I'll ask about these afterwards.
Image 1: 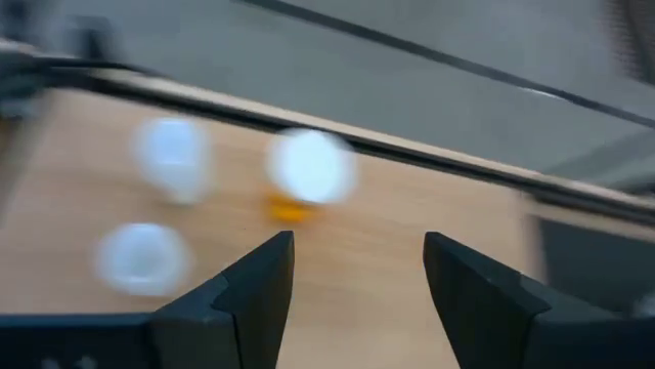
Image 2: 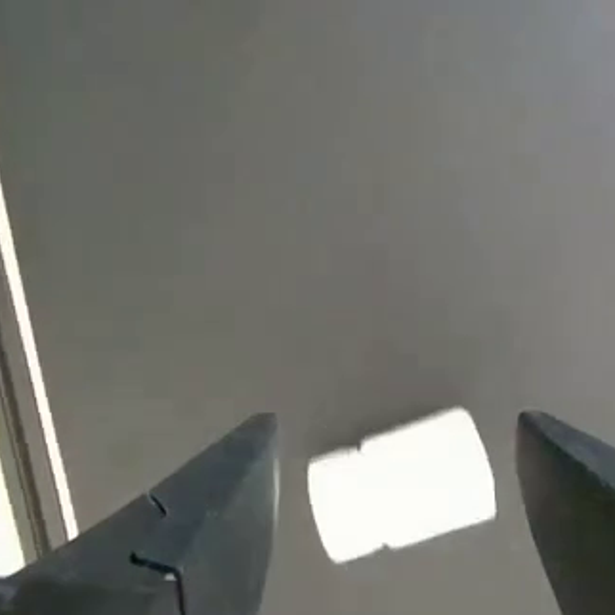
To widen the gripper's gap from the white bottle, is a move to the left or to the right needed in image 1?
right
